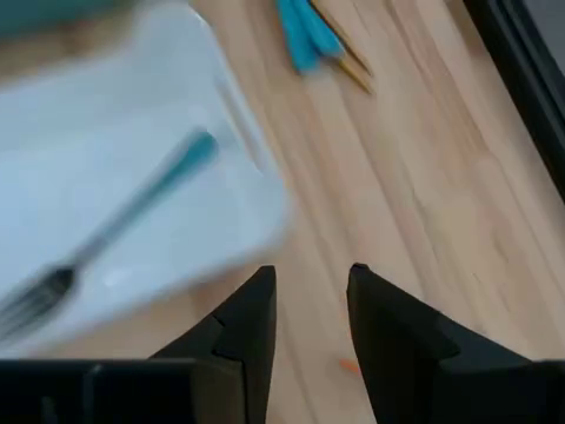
Operator: What's the depth of the surface at (453, 247) in this frame? [cm]
Robot: 26.9 cm
Operator: How far off is the surface at (293, 225) from whoever took this picture? [cm]
Robot: 25.9 cm
Operator: What is the depth value of the surface at (132, 192)? [cm]
Robot: 25.2 cm
